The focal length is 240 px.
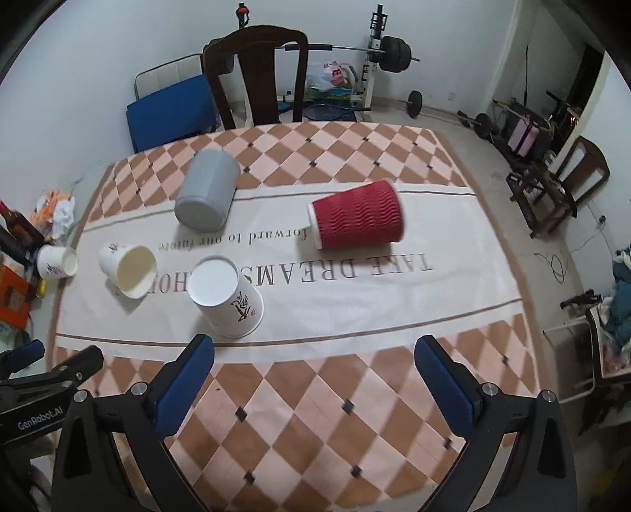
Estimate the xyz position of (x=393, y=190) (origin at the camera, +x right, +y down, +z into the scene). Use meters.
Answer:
(0.097, -0.094, 0.274)

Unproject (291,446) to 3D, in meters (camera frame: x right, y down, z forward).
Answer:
(-0.025, 0.198, 0.213)

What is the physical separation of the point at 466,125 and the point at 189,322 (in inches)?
120.52

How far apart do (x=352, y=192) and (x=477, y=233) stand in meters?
0.251

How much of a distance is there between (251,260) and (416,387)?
0.267 m

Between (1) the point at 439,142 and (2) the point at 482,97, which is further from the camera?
(2) the point at 482,97

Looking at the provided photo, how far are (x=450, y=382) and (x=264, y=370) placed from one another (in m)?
0.221

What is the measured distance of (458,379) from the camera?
0.248 feet

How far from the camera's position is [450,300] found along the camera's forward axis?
0.976ft

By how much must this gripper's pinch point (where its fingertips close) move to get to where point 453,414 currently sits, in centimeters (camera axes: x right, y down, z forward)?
(5.3, 2.1, -5.9)

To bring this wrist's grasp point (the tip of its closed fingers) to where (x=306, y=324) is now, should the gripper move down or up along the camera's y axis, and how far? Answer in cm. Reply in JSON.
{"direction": "down", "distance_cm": 3.1}

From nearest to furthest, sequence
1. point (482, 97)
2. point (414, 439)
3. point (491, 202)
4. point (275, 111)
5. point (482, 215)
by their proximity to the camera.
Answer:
point (414, 439) → point (482, 215) → point (275, 111) → point (491, 202) → point (482, 97)

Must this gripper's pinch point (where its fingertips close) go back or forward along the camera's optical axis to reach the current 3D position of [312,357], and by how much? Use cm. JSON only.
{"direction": "forward", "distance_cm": 13.4}

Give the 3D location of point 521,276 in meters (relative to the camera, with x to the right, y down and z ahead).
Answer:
(0.373, 0.017, 0.316)

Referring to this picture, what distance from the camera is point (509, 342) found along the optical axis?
0.265 metres

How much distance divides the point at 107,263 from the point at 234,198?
0.746 ft

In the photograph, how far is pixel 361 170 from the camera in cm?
40.8

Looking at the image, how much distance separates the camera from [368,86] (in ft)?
5.143

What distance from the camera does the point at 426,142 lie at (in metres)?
0.474

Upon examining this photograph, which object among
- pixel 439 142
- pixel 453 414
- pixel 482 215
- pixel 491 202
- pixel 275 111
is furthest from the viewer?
pixel 491 202

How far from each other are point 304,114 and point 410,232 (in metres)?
1.646

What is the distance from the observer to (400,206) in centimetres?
26.8

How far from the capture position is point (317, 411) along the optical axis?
0.234 metres

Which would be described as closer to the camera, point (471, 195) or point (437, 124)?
point (471, 195)

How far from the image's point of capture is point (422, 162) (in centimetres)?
43.3

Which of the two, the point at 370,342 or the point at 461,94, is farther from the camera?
the point at 461,94

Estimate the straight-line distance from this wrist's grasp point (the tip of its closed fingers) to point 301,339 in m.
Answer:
0.152
